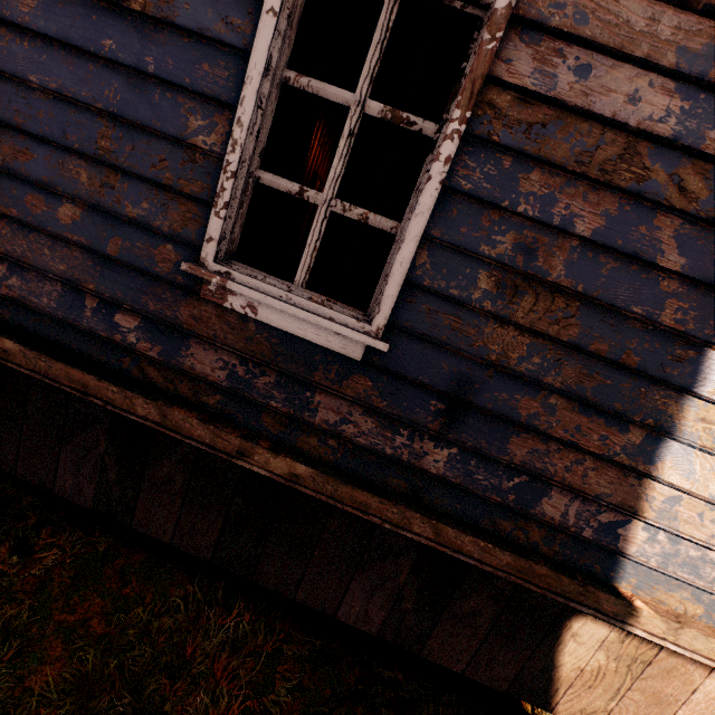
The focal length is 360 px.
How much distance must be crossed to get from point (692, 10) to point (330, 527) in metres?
2.80

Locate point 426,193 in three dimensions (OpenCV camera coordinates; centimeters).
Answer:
(29, -70, 152)

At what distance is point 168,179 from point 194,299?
57cm

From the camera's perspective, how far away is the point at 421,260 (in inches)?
63.9

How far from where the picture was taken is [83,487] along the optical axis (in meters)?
2.31

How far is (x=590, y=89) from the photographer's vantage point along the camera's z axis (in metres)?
1.40

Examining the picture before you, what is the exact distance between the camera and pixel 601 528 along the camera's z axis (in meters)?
1.77

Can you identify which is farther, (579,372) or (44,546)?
(44,546)

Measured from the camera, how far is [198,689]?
1829 mm

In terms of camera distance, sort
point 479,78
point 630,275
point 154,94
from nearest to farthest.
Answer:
point 479,78, point 630,275, point 154,94

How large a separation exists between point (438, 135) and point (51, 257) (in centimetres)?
202

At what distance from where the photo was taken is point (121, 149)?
1696 mm

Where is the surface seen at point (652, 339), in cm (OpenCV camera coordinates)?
(129, -8, 157)

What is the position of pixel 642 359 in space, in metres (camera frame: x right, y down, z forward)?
(1.26, 0.01, 1.58)

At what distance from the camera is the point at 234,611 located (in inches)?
84.8

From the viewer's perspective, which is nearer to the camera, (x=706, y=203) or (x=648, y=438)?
(x=706, y=203)

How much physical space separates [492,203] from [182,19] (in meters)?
1.55

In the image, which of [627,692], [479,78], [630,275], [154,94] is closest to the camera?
[479,78]

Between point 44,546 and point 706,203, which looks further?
point 44,546

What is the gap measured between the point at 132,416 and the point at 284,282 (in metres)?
1.08

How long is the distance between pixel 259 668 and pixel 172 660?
479mm

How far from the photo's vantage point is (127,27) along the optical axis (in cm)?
158

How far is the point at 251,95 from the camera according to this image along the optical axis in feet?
5.02
